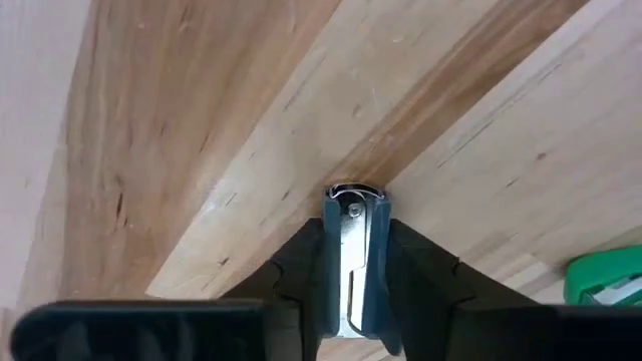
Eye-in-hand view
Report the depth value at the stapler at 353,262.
105mm
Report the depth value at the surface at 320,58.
77mm
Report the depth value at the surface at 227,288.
139mm
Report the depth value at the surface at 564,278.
139mm
